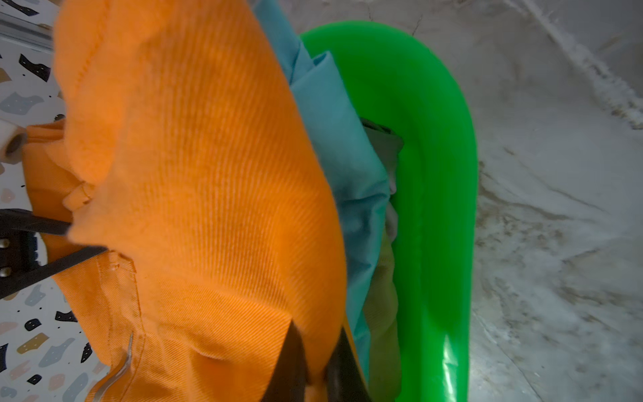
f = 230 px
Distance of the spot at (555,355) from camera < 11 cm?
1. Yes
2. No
2
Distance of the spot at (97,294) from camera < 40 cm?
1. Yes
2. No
1
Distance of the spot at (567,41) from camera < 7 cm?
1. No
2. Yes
1
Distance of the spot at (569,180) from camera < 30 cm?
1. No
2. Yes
2
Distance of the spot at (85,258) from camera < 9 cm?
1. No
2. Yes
1
